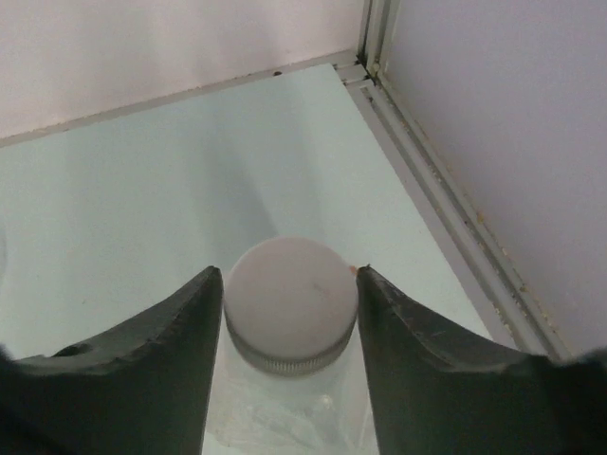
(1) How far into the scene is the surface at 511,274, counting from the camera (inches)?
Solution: 16 inches
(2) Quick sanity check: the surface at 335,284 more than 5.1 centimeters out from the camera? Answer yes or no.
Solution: yes
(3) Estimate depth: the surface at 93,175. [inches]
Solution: 17 inches
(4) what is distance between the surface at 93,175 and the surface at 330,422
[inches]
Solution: 13 inches
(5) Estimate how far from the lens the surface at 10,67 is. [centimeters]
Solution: 40 centimeters
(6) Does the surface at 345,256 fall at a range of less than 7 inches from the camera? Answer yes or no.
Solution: no
